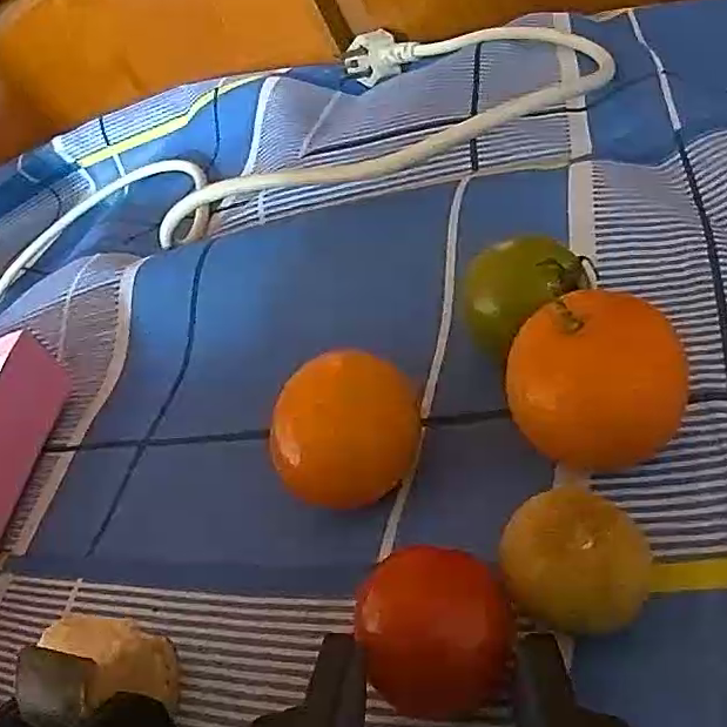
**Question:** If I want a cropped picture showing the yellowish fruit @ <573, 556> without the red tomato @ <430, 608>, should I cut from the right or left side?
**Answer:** left

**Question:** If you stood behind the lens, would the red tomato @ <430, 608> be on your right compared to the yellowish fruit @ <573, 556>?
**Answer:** no

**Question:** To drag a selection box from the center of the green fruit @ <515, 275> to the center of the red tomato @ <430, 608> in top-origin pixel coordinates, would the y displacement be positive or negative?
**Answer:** positive

